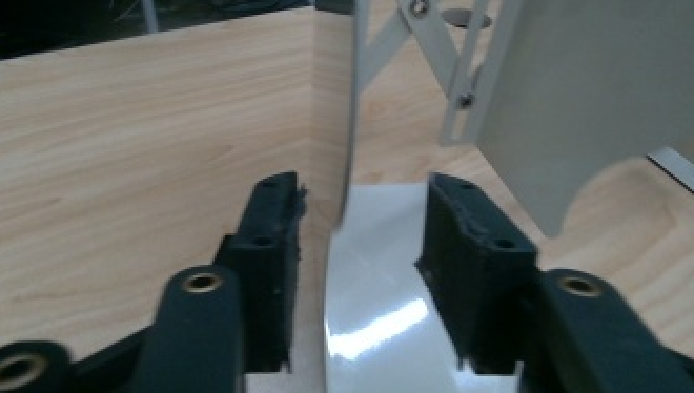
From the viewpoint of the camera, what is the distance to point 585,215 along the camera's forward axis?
0.846 feet

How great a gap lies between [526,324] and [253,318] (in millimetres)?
44

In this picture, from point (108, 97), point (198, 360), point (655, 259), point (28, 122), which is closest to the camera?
point (198, 360)

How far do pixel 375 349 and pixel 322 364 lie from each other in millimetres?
23

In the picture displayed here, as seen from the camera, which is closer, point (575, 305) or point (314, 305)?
point (575, 305)

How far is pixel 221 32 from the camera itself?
15.02 inches

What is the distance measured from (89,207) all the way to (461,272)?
21.2cm

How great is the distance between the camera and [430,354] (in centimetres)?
19.0

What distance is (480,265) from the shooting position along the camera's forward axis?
75 mm

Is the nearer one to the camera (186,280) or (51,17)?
(186,280)

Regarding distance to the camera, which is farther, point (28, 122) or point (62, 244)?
point (28, 122)

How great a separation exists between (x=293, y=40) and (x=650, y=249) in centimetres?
29.1

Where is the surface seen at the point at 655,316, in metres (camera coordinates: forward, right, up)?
(0.214, 0.138, -0.054)

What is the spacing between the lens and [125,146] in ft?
0.870

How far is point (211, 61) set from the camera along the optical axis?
0.345 m

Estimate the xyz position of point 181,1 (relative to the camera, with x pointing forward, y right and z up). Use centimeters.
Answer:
(185.9, -69.7, 82.5)

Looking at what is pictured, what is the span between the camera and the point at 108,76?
1.045ft

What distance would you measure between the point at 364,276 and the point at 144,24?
5.428 feet

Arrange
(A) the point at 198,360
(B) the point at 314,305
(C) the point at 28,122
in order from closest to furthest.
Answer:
(A) the point at 198,360, (B) the point at 314,305, (C) the point at 28,122

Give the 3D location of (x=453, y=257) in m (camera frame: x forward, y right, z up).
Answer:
(0.087, 0.020, -0.011)

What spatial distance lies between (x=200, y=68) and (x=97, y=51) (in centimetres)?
8.7

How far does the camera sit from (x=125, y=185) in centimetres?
24.2

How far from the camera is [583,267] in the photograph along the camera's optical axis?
0.231 metres
